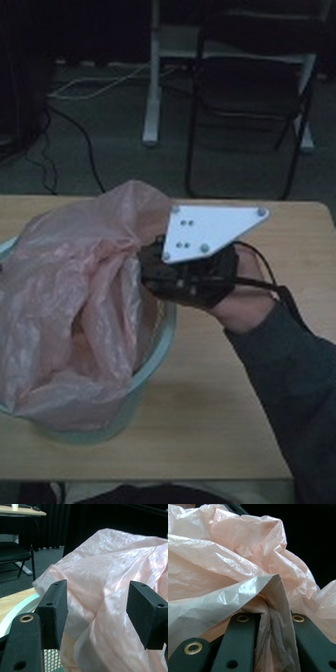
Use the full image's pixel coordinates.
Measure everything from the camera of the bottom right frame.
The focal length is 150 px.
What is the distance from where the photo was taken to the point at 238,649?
0.188ft

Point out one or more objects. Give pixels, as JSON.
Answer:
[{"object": "pink bag", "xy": [273, 609]}]

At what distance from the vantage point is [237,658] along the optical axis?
53 mm

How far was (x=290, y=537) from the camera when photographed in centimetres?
126.7

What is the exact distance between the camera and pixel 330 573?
1396 millimetres
